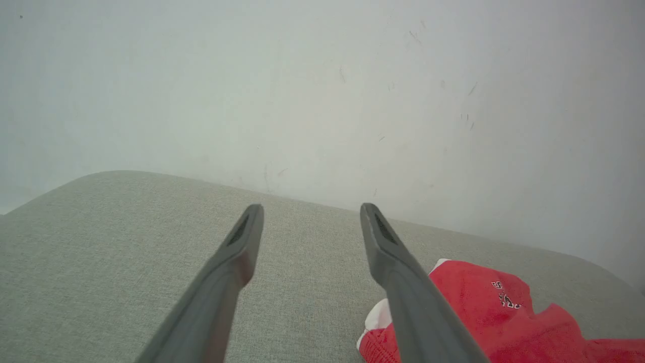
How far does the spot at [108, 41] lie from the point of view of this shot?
46.2 cm, roughly.
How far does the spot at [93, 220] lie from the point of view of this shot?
29.2 cm, roughly.
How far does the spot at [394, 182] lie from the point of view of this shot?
58.7 cm, roughly.
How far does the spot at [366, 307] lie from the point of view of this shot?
25.0 cm, roughly.
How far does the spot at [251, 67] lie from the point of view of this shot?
48.5 cm, roughly.
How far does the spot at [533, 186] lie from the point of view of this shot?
58.4 cm, roughly.
